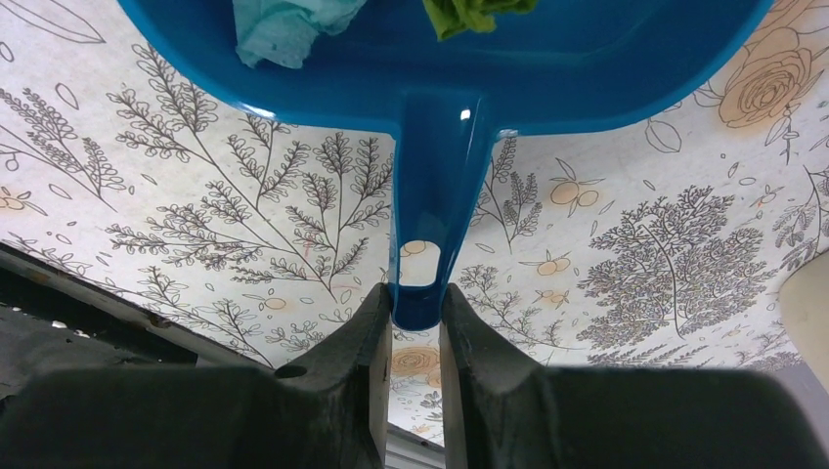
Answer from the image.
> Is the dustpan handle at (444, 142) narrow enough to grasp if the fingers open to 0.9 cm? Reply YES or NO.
NO
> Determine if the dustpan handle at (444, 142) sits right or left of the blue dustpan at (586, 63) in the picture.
left
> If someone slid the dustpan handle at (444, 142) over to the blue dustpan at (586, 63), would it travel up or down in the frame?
up
